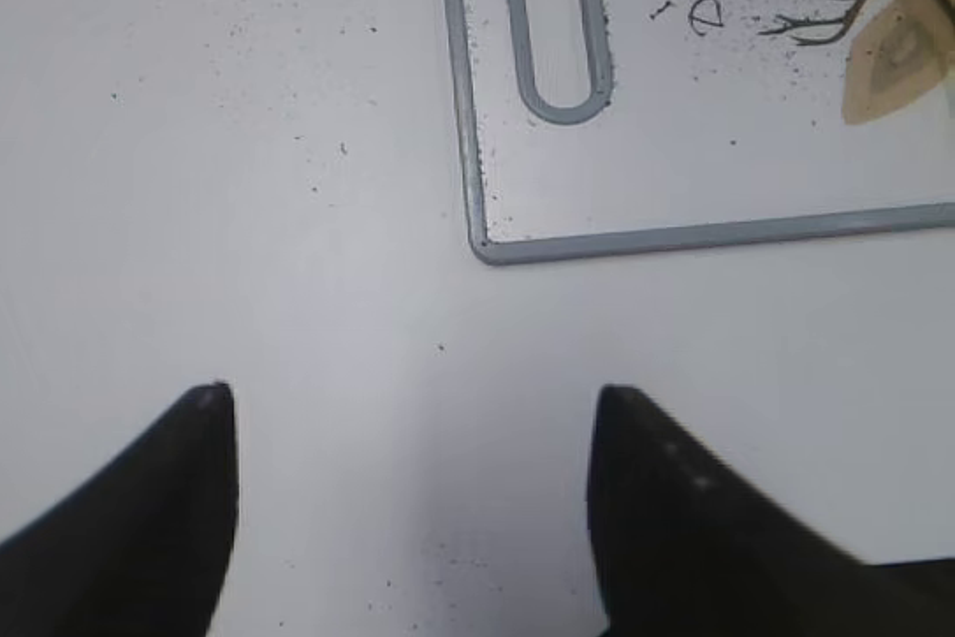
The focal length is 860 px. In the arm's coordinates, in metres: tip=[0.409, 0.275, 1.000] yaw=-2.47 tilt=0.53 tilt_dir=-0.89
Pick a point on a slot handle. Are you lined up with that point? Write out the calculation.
Slot handle: pixel (554, 2)
Spot straight below the gripper: (407, 402)
Error right in the image ≈ 0.065 m
Error up in the image ≈ 0.173 m
Image right, in the arm's axes = (cos(yaw), sin(yaw)) = (cos(-2.47), sin(-2.47)) = (-0.783, -0.622)
Image up, in the arm's axes = (-sin(yaw), cos(yaw)) = (0.622, -0.783)
Move = error right × image right + error up × image up = 0.065 × (-0.783, -0.622) + 0.173 × (0.622, -0.783) = (0.057, -0.176) m
Target = tip + move = (0.409, 0.275) + (0.057, -0.176) = (0.466, 0.099) m
Length of the move = √(0.057² + (-0.176)²) = 0.185 m
Lined up (within 0.02 m)? 0.185 ≥ 0.02, so no
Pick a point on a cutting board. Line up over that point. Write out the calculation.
Cutting board: pixel (656, 125)
Spot straight below the gripper: (407, 402)
Error right in the image ≈ 0.105 m
Error up in the image ≈ 0.116 m
Image right, in the arm's axes = (cos(yaw), sin(yaw)) = (cos(-2.47), sin(-2.47)) = (-0.783, -0.622)
Image up, in the arm's axes = (-sin(yaw), cos(yaw)) = (0.622, -0.783)
Move = error right × image right + error up × image up = 0.105 × (-0.783, -0.622) + 0.116 × (0.622, -0.783) = (-0.010, -0.156) m
Target = tip + move = (0.409, 0.275) + (-0.010, -0.156) = (0.399, 0.119) m
Length of the move = √((-0.010)² + (-0.156)²) = 0.156 m
Already lined up (within 0.02 m)? 0.156 ≥ 0.02, so no
